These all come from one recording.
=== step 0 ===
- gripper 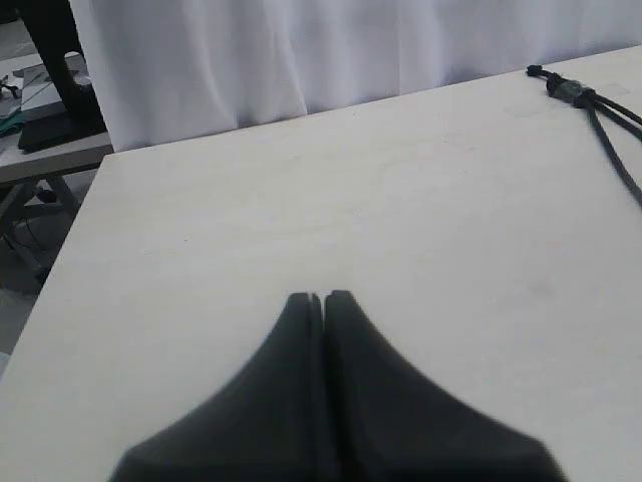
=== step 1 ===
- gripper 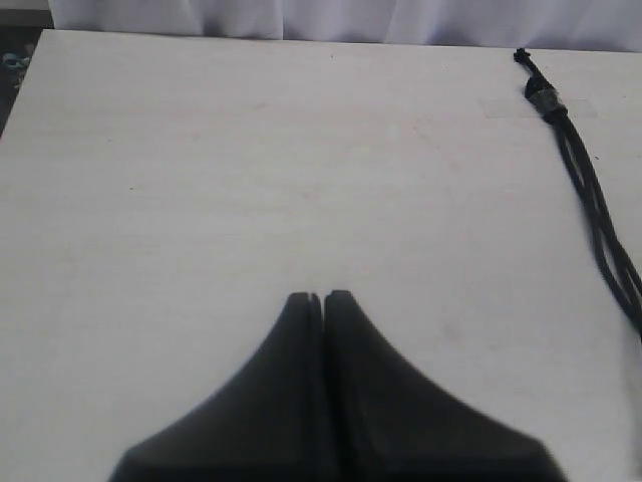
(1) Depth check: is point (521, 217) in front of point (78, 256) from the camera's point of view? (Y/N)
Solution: N
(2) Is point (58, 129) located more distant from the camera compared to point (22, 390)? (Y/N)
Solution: Y
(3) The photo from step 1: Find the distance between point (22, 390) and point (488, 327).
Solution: 35.6 centimeters
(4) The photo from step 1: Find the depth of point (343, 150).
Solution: 51.8 centimeters
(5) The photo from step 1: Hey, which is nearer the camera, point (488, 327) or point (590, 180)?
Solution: point (488, 327)
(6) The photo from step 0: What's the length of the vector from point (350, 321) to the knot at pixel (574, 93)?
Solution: 57.8 centimeters
